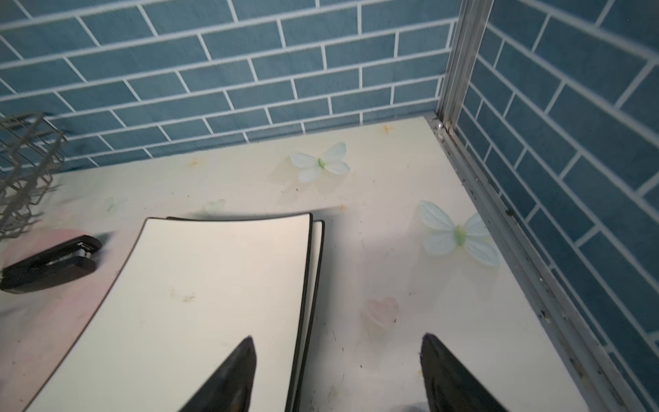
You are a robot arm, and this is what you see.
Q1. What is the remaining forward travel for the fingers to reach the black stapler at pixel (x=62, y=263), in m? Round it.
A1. 0.19 m

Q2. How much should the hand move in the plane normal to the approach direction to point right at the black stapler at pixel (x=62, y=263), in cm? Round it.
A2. 37 cm left, 11 cm down

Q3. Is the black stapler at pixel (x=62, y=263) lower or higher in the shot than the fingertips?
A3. higher

